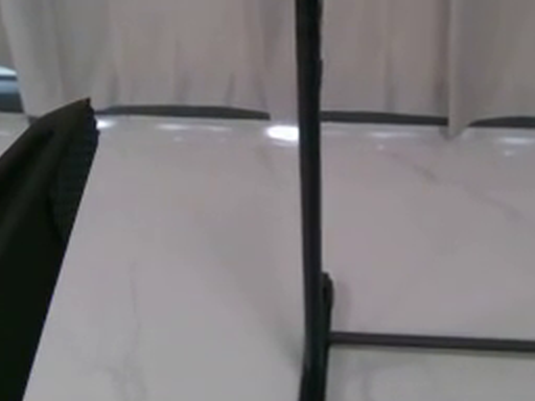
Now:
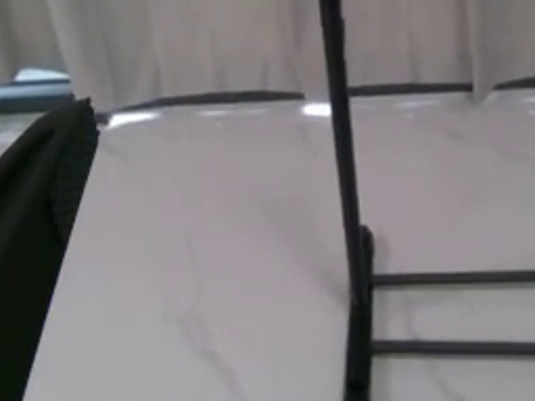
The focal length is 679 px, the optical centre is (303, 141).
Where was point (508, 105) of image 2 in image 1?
[484, 144]
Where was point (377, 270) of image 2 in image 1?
[335, 326]
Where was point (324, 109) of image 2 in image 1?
[291, 132]
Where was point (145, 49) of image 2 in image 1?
[102, 52]
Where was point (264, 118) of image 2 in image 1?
[226, 136]
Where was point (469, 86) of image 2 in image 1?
[444, 121]
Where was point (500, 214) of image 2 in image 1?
[471, 267]
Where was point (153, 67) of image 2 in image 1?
[110, 72]
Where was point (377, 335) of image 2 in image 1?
out of view
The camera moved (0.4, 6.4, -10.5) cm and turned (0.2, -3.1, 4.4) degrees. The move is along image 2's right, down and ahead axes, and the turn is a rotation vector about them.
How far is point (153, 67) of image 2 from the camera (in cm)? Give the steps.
Match in image 1: (110, 72)
Lens distortion: small
Without the rotation = (110, 72) rotated by (-0.2, 3.1, -4.4) degrees = (145, 89)
Disparity in y = 89 - 67 = 22 px
Pixels from centre = 89 - 141 = -52 px
Depth = (focal length * move down - pixels from centre * move ahead) / disparity = (679 * 6.4 - (-52) * (-10.5)) / 22 = (4345.6 - 546) / 22 = 3799.6 / 22 = 172.7 cm
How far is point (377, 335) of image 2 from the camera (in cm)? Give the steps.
Match in image 1: out of view, so can't triangulate
Estimated depth: about 105.0 cm
